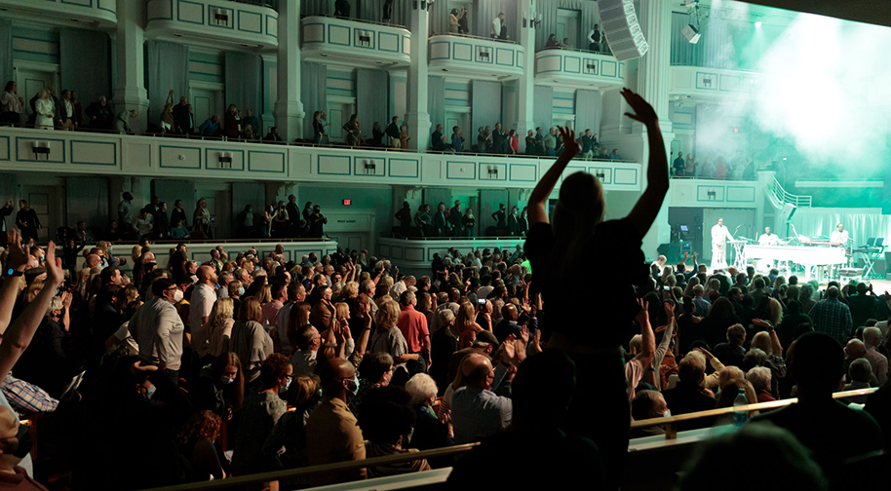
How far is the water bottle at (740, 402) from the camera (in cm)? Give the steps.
Edges: (740, 388), (741, 424)
Actual size ≈ 17.6 cm
Apparent size = √((741 - 740)² + (424 - 388)²) = 36 px
Focal length ≈ 660 px
Distance = focal length · actual size / apparent size = 660 · 17.6 / 36 = 322.7 cm
